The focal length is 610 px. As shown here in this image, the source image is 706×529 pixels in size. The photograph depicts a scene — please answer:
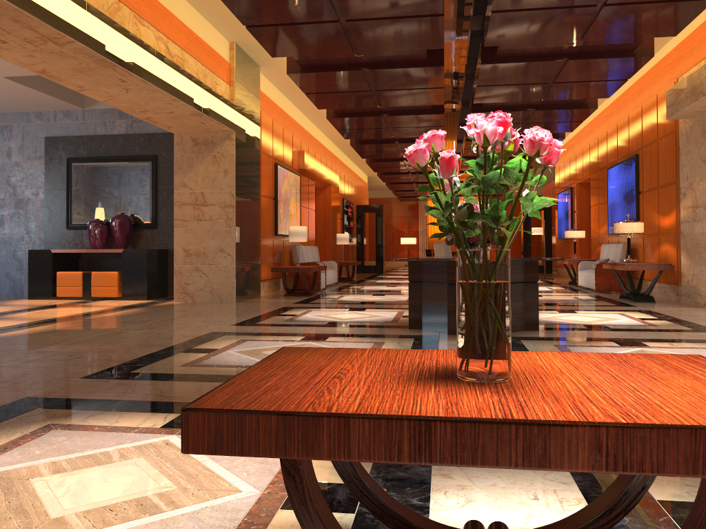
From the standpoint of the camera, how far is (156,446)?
8.42 ft

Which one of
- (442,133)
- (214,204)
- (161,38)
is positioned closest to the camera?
(442,133)

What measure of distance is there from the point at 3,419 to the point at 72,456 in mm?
806

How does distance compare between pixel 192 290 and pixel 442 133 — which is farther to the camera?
pixel 192 290

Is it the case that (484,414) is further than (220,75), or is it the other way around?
(220,75)

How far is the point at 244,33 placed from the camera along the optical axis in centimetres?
941

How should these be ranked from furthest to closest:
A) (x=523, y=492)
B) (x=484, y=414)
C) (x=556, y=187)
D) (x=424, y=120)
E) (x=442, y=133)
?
1. (x=556, y=187)
2. (x=424, y=120)
3. (x=523, y=492)
4. (x=442, y=133)
5. (x=484, y=414)

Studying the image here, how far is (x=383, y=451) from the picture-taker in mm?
1058

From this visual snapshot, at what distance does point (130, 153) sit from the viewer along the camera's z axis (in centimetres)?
1116

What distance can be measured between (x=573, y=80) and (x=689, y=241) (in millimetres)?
2968

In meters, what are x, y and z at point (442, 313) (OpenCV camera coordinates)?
(0.90, 0.74, 6.11)

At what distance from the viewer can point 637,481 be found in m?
1.48

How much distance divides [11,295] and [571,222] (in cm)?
1380

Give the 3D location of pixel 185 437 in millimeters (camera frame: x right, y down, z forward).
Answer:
(-305, 360, 1111)

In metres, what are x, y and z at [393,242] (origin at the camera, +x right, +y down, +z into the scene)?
(2.23, 0.11, 33.71)

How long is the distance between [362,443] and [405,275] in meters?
18.9

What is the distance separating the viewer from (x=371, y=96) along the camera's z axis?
971 cm

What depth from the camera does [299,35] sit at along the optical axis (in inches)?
274

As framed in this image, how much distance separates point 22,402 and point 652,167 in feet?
33.7

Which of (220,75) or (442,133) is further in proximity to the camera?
(220,75)

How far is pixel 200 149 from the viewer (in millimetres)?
9853

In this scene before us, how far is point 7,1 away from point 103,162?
6834 millimetres

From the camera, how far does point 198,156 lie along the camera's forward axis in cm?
985
